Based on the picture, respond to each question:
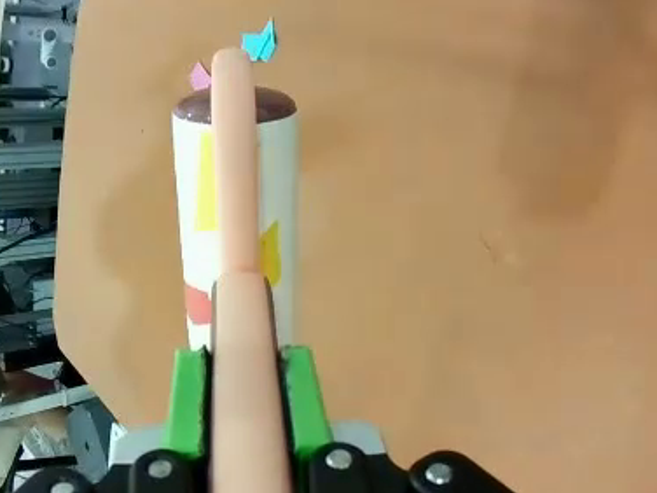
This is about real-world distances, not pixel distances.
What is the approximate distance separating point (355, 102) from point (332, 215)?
0.077 m

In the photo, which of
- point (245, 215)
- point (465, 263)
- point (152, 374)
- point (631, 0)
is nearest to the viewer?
point (245, 215)

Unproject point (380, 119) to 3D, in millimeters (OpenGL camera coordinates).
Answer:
(33, 78, -389)

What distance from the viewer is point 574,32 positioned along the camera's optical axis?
0.294m

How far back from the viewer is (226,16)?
482mm

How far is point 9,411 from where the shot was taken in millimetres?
1836

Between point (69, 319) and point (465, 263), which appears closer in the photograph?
point (465, 263)

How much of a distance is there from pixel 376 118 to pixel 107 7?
15.48 inches

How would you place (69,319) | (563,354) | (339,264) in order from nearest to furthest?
1. (563,354)
2. (339,264)
3. (69,319)

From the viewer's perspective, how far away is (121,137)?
61.5 centimetres

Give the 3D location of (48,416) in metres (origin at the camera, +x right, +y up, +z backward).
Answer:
(-1.094, -0.681, -2.269)

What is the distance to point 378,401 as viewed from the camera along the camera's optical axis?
0.409 metres

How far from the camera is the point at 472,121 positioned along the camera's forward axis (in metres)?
0.343

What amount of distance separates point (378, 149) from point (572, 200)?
0.132 meters

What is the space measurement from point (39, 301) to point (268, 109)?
221.5 cm

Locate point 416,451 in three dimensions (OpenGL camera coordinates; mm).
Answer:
(58, -131, -390)

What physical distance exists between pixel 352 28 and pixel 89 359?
1.719 feet

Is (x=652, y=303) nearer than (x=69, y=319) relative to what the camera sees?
Yes

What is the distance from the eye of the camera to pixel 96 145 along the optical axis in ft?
2.142

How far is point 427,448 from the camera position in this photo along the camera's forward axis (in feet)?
1.256

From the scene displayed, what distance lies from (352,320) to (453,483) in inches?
12.49

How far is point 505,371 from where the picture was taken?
1.121ft
